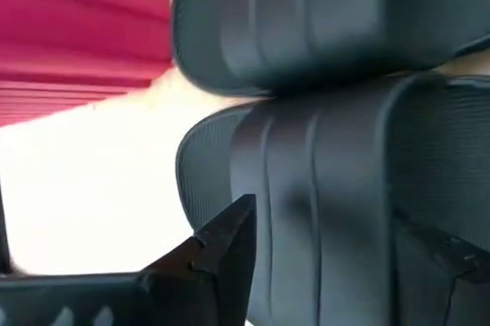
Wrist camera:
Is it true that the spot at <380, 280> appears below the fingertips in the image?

yes

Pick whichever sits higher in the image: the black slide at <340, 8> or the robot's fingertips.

the black slide at <340, 8>

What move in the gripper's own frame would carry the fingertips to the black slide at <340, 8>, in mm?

9 millimetres to the right, 61 millimetres up, 8 millimetres forward

